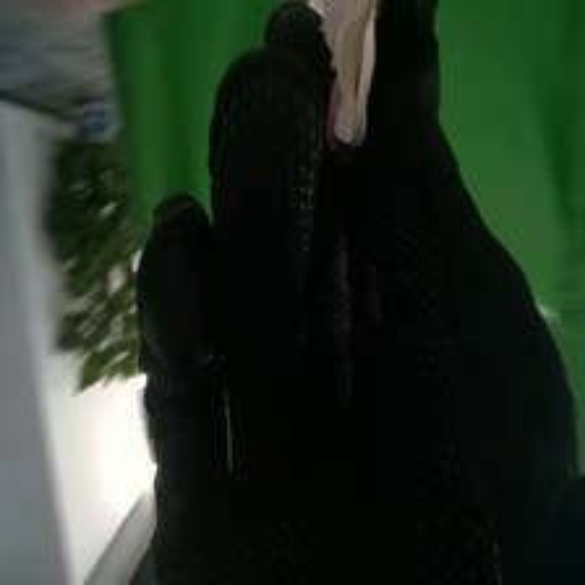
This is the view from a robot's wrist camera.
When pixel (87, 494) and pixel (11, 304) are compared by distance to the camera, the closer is pixel (11, 304).
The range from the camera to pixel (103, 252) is 8 ft.
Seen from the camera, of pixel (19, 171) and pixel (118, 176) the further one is pixel (118, 176).
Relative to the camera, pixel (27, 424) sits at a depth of 7 ft.
